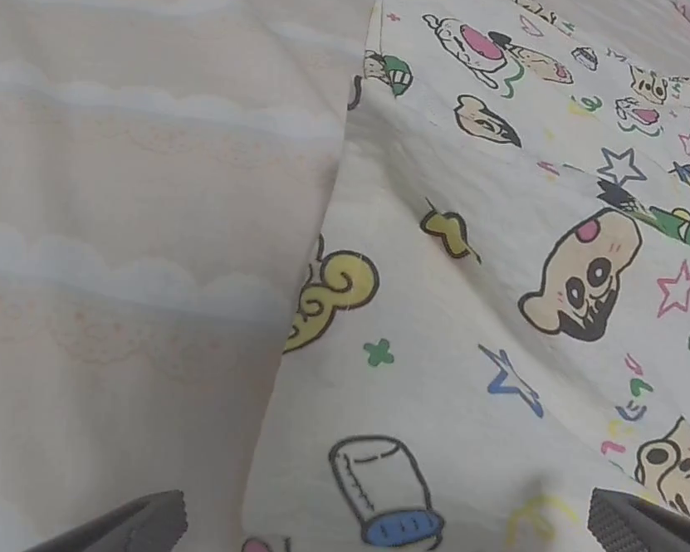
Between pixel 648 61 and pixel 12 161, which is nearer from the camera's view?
pixel 12 161

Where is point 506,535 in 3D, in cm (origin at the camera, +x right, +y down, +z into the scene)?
(4.2, 6.9, 9.8)

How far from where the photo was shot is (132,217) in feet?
0.44

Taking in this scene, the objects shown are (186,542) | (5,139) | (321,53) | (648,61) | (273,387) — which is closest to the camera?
(186,542)

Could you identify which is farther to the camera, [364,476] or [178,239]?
[178,239]

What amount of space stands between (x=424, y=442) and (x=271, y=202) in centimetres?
9.2

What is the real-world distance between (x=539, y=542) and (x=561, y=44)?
0.33 metres

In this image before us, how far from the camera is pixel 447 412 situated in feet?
0.36

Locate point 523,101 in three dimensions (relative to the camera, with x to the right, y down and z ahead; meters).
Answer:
(0.097, -0.097, 0.216)

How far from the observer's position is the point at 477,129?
0.18m

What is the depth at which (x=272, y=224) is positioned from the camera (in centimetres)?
14.3

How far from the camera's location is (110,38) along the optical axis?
6.83 inches

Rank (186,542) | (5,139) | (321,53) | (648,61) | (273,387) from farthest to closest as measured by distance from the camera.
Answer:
(648,61) > (321,53) > (5,139) > (273,387) > (186,542)

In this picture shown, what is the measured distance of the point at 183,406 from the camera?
0.359 feet

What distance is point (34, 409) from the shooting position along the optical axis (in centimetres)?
9.9

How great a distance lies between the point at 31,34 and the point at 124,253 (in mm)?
142

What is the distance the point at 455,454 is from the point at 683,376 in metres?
0.11

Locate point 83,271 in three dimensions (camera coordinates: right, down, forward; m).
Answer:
(-0.079, -0.002, 0.121)

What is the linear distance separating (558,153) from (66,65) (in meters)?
0.24

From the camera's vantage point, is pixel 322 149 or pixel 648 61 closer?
pixel 322 149

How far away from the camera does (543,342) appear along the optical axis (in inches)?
5.10

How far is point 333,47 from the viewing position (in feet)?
0.66

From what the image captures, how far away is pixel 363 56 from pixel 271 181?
3.75 inches
